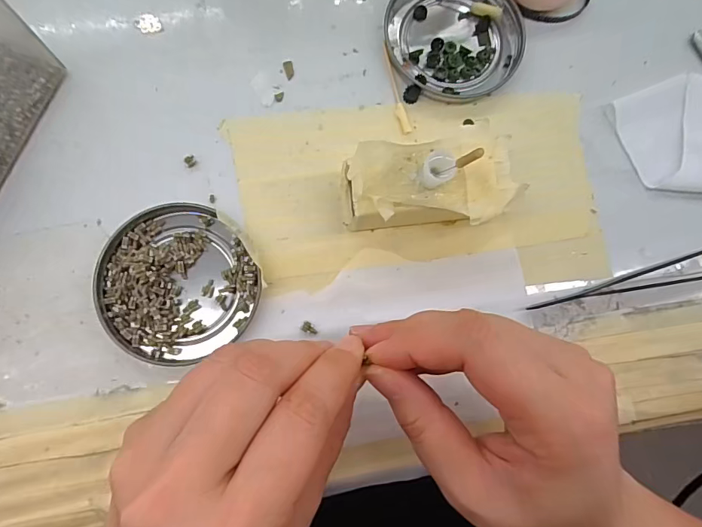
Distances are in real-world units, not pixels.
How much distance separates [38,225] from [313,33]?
0.598 feet

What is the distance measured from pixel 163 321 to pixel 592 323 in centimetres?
22.6

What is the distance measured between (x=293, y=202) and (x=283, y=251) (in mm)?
27

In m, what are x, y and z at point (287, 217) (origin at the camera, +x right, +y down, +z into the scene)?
(-0.034, -0.025, 0.235)

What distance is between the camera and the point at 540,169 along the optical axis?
0.821ft

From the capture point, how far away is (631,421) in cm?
23.1

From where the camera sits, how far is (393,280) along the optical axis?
0.233 metres

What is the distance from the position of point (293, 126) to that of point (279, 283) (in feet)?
0.288

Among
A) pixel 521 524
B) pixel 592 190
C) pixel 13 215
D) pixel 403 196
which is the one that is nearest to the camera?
pixel 521 524

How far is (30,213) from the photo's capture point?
0.744 feet

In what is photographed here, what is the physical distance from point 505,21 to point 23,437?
0.338 meters

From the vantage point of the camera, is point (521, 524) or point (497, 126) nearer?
point (521, 524)

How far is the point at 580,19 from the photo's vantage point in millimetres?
265

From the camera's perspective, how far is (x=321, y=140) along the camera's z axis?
24.3 centimetres

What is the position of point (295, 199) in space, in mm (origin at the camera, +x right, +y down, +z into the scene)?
(-30, -35, 237)

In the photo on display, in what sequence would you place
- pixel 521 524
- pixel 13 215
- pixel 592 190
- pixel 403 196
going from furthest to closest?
1. pixel 592 190
2. pixel 13 215
3. pixel 403 196
4. pixel 521 524

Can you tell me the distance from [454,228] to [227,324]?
132mm

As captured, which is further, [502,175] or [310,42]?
[310,42]

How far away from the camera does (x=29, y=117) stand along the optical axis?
0.742 ft

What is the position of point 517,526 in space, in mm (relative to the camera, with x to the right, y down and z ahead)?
(57, 91, 150)

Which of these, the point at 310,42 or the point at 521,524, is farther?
the point at 310,42

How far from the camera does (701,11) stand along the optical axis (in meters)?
0.270

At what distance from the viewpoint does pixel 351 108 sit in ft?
0.810
